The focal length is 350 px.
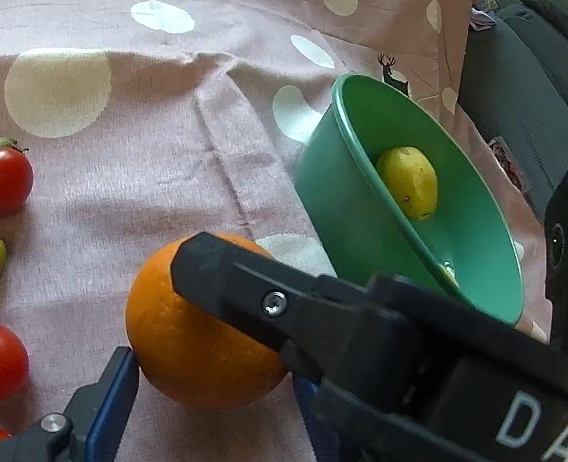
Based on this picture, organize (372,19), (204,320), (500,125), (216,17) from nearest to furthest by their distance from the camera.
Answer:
(204,320) → (216,17) → (372,19) → (500,125)

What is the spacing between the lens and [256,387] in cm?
10.1

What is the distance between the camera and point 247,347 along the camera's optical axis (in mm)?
98

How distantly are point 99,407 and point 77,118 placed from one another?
0.166 metres

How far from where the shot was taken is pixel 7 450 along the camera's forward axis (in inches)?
2.03

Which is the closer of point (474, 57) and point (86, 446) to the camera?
point (86, 446)

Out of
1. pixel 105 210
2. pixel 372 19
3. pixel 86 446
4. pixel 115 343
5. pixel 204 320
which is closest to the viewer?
pixel 86 446

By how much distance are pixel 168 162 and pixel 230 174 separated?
36 millimetres

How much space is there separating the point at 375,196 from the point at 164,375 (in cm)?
11.4

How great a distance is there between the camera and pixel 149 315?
0.099 metres

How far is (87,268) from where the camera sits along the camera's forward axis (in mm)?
141

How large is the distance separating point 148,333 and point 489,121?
0.757 m

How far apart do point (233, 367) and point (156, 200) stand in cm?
10.8

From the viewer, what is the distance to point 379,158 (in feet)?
0.953

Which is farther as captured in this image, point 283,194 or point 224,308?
point 283,194

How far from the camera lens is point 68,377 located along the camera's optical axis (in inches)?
4.44

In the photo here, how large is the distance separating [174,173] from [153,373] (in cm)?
11.6

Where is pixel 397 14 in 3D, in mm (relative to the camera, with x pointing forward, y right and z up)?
(507, 214, 377)

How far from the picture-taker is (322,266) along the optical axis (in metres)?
0.174

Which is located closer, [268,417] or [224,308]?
[224,308]

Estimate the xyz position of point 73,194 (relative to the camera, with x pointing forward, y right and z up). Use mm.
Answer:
(154, -105, 21)

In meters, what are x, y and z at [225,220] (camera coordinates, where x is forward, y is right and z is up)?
(0.179, -0.030, 0.005)

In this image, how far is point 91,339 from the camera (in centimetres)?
12.7
